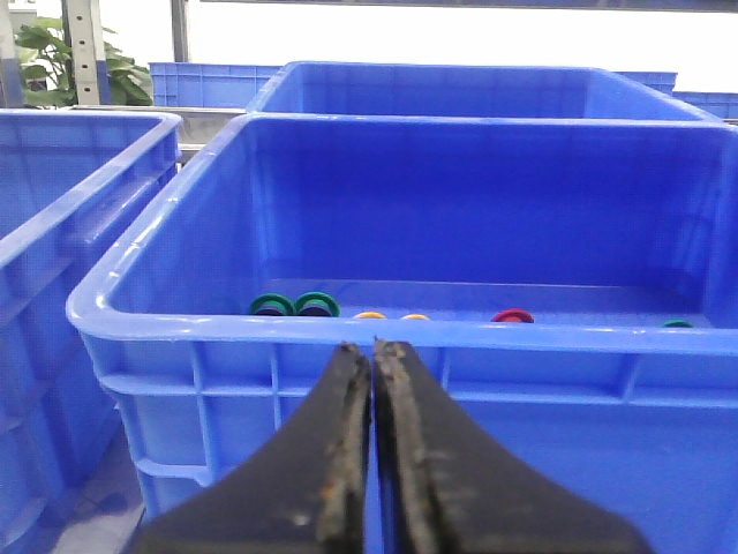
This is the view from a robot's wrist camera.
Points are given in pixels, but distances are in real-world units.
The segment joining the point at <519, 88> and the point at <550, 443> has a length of 65cm.
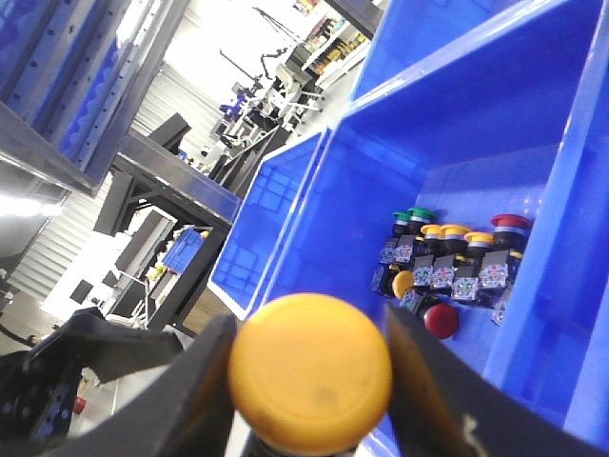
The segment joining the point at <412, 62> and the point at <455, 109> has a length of 22cm.
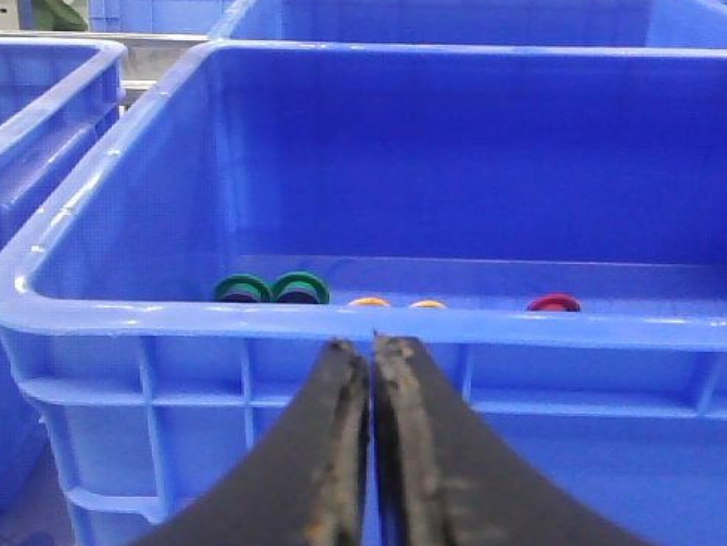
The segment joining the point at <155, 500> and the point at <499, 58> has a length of 35cm.
